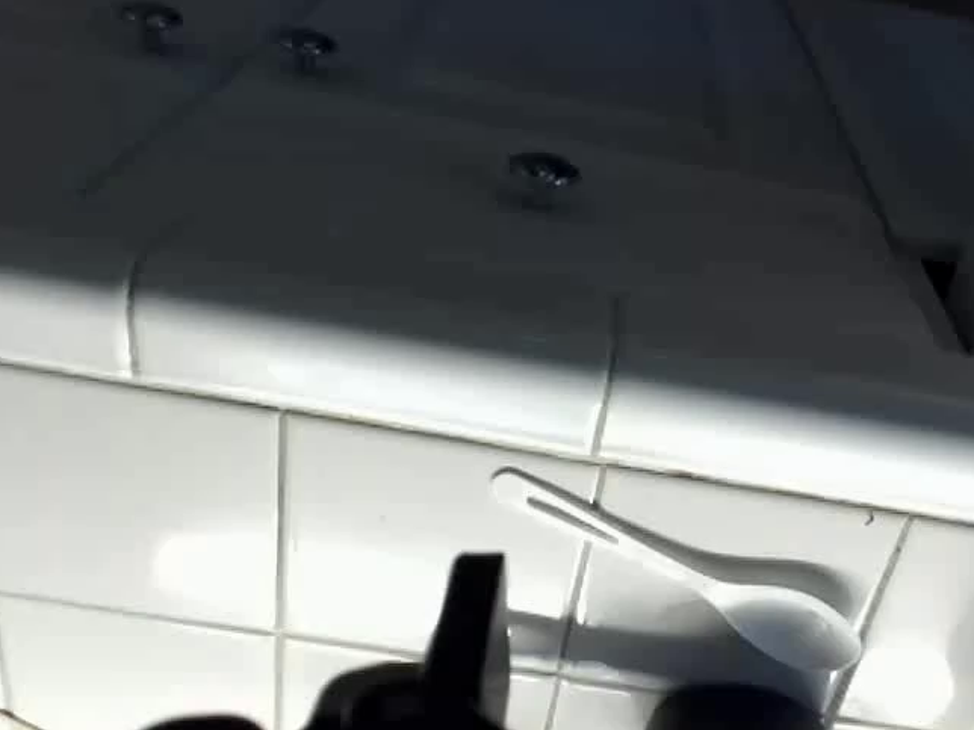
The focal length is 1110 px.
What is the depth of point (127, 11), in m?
0.559
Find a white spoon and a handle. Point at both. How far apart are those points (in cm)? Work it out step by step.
White spoon: pixel (779, 599), depth ≈ 40.9 cm
Handle: pixel (524, 493), depth ≈ 39.1 cm
Offset across the image ≈ 10.1 cm
Depth offset = 40.9 − 39.1 = 1.8 cm
Straight-line distance = √(offset across the image² + depth offset²) = √(10.1² + 1.8²) = 10.3 cm
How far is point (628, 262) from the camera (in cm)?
44.7
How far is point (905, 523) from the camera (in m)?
0.396
